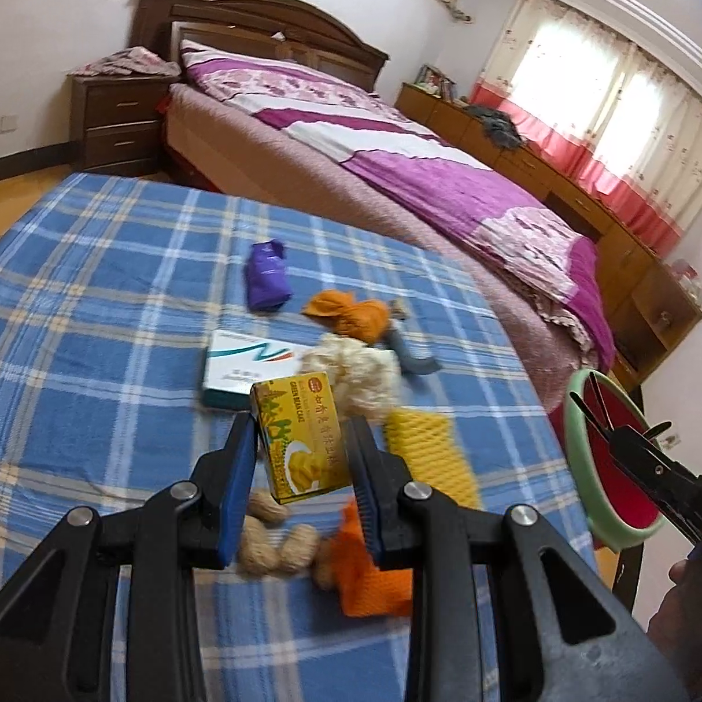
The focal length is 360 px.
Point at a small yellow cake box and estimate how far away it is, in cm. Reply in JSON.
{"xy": [296, 410], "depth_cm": 11.6}
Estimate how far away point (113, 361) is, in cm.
20.8
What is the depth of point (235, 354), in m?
0.22
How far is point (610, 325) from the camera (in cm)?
200.8
